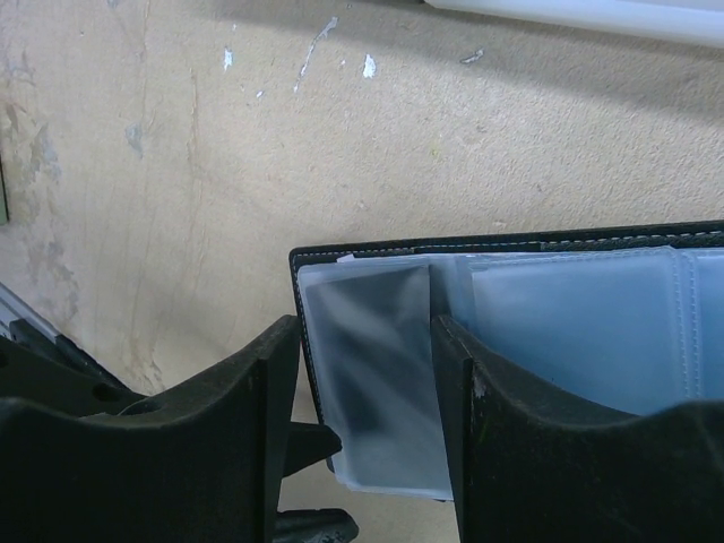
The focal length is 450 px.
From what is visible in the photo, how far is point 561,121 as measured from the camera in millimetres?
120

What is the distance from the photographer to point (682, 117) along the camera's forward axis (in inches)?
4.13

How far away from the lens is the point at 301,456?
0.16 meters

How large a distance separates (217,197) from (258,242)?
3.1 cm

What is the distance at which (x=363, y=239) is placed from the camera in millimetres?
167

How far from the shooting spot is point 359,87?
0.15m

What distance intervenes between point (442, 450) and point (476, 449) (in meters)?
0.07

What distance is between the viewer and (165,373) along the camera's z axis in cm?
28.0

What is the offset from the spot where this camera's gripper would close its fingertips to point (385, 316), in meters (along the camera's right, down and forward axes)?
(0.007, -0.002, 0.008)

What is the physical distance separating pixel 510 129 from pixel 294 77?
0.09m

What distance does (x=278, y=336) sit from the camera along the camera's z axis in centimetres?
12.0

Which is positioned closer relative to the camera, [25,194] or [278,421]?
[278,421]

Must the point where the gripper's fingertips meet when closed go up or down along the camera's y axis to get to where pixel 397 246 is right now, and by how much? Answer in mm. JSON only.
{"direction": "up", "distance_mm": 27}

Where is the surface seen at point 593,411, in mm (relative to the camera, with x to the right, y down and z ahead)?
(36, 21, 71)

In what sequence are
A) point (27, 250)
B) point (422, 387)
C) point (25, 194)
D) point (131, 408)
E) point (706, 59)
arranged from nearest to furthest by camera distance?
1. point (131, 408)
2. point (706, 59)
3. point (422, 387)
4. point (25, 194)
5. point (27, 250)

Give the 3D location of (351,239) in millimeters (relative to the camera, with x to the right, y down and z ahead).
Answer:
(-7, -15, 170)

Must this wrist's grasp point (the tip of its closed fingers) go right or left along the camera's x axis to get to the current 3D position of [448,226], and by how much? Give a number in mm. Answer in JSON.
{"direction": "right", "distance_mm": 27}

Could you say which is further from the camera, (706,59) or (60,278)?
(60,278)

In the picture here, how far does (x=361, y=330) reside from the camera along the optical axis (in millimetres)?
165

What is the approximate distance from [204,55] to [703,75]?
0.18 meters

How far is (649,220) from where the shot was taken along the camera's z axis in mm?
114

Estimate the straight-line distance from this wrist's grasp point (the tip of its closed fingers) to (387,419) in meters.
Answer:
0.04

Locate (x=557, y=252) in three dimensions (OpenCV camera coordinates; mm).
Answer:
(53, -7, 124)

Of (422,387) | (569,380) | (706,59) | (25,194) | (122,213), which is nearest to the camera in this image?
(706,59)

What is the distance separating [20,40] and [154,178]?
0.489 feet

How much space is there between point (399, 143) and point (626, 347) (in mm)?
92

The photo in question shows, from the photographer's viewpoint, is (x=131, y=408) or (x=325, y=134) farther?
(x=325, y=134)
